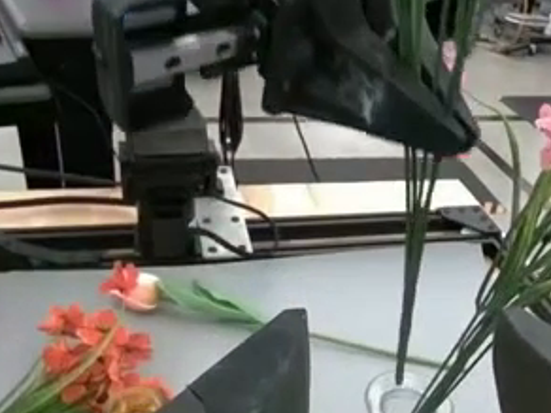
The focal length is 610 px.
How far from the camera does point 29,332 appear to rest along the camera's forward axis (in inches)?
21.23

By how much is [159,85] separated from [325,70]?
0.198 ft

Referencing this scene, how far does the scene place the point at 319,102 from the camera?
236 mm

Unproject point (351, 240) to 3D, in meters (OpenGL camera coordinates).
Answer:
(0.090, -0.039, -0.698)

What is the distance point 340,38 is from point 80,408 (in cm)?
36.3

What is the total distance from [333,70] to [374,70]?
0.017 m

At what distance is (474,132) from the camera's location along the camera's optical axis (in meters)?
0.213

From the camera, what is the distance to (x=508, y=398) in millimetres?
92

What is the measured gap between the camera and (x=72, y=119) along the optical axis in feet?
2.877

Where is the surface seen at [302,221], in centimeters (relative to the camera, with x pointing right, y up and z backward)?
(3.4, -1.8, -71.0)

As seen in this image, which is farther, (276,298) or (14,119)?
(14,119)

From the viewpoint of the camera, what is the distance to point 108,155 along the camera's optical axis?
0.925 meters

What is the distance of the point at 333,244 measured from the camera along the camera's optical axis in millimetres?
690

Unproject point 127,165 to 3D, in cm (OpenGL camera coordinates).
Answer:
(-13.1, 3.7, -56.9)

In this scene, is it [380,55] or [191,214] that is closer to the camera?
[380,55]

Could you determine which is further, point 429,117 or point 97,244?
point 97,244

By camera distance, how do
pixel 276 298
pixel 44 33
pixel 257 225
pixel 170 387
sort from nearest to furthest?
pixel 170 387, pixel 276 298, pixel 257 225, pixel 44 33

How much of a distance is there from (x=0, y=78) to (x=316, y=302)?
50.8 cm

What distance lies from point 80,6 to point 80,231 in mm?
395

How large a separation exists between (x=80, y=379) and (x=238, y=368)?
0.427 metres

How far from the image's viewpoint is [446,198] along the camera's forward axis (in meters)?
0.787

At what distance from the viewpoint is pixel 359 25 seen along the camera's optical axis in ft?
0.714

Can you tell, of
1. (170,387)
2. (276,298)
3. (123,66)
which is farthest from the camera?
(276,298)
